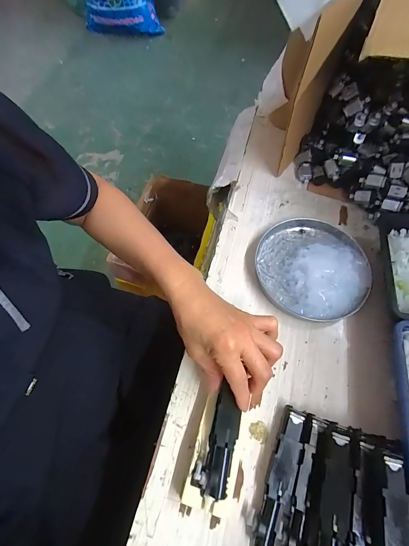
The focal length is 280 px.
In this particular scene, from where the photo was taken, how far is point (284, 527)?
0.888ft

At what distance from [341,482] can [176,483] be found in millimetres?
152

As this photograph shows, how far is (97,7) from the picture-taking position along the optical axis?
1.84 metres

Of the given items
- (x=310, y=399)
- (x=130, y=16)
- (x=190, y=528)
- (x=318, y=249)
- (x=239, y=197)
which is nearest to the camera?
(x=190, y=528)

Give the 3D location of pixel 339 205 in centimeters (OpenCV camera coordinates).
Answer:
(20.7, -10.4, 44.1)

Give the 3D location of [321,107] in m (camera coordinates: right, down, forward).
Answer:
(0.173, -0.245, 0.419)

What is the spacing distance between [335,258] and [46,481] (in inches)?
16.80

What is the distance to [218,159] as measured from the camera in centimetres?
135.7

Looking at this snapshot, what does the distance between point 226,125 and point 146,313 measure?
1264 mm

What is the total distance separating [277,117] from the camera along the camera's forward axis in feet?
1.64

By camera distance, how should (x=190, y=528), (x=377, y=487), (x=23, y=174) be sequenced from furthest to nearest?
(x=190, y=528), (x=377, y=487), (x=23, y=174)

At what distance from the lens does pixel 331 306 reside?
35.0 centimetres

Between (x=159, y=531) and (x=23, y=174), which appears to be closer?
(x=23, y=174)

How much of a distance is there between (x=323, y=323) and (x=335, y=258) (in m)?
0.09

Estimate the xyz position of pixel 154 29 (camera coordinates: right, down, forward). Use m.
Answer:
(-0.360, -1.741, 1.956)

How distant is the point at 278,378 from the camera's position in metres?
0.33

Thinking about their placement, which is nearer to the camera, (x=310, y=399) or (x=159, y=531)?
(x=159, y=531)

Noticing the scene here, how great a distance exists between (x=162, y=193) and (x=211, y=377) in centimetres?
61.9

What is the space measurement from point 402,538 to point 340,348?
0.538 ft

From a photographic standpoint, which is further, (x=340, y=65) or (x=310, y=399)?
(x=340, y=65)

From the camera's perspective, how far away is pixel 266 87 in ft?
1.61

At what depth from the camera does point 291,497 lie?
0.27 meters

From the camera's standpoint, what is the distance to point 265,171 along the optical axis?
1.514 ft
